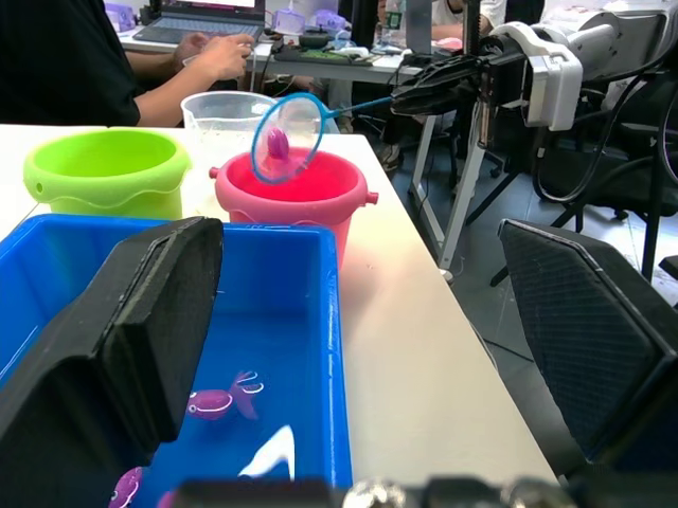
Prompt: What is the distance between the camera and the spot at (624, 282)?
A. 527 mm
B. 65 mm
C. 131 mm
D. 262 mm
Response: B

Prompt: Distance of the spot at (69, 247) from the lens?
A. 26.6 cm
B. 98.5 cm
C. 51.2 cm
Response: A

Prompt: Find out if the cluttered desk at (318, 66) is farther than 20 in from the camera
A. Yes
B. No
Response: A

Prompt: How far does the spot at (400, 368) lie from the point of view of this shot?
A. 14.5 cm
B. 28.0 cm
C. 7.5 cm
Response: B

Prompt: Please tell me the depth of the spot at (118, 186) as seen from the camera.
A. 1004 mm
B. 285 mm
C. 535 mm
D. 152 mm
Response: B

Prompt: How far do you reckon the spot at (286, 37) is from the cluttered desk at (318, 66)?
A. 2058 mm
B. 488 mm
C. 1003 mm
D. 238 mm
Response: D

